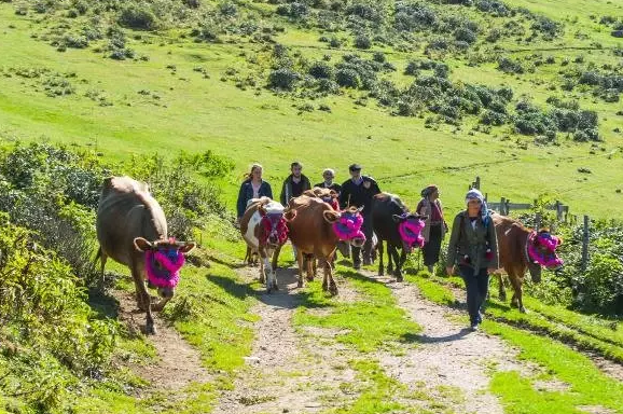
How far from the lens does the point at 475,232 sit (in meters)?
16.5

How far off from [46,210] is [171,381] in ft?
21.6

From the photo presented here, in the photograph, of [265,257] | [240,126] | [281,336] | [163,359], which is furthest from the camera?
[240,126]

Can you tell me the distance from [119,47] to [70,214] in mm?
55881

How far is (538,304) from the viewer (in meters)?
20.8

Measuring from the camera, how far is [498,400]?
12.3m

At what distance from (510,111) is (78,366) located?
66.8 meters

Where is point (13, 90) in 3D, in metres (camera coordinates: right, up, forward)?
(-18.08, 7.09, 53.60)

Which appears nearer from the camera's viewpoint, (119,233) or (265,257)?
(119,233)

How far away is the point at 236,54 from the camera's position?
78.0 m

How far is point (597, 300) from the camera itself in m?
22.9

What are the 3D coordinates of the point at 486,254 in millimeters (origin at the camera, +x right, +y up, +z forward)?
(3266, -894, 16490)

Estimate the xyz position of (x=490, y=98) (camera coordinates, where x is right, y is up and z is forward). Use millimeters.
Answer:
(15644, 9443, 77130)

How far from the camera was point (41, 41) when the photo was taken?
69.8 m

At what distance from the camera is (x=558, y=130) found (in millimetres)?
72444

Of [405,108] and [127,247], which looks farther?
[405,108]

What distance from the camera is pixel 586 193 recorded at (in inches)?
2051

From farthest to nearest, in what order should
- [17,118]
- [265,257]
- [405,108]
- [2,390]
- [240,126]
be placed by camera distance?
[405,108]
[240,126]
[17,118]
[265,257]
[2,390]

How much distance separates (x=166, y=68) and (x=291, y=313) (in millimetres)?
52547

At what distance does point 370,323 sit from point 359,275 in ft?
20.5

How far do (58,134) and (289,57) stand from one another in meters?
37.6

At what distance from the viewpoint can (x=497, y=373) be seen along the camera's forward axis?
13.7m

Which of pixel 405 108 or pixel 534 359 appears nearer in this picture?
pixel 534 359
